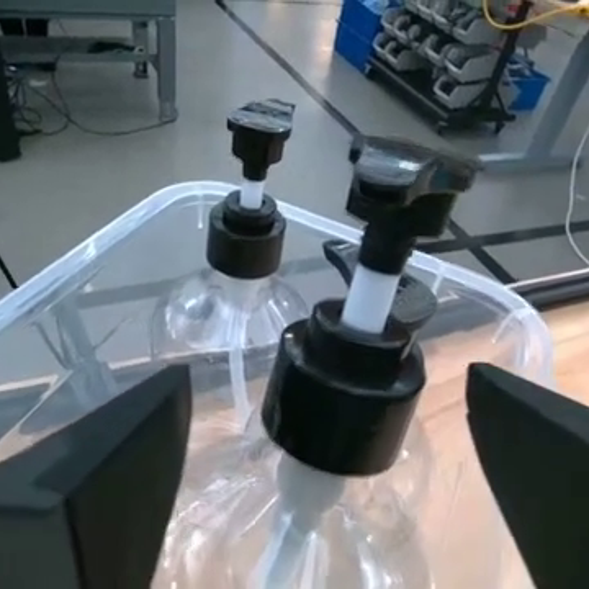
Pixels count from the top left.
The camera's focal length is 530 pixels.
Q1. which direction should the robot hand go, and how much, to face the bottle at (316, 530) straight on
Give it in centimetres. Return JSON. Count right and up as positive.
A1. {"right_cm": -0.3, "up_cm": -3.2}

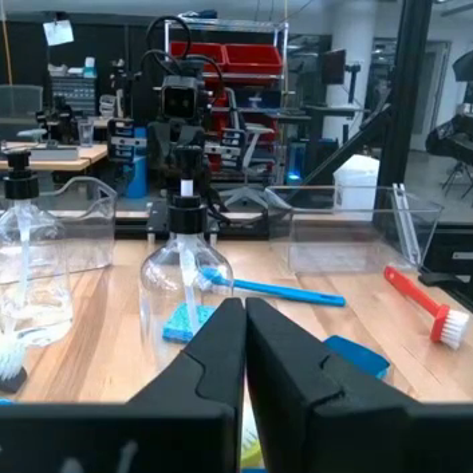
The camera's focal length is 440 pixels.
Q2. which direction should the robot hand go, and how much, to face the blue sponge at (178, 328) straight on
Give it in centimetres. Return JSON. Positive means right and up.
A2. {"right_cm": -3.1, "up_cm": -10.9}

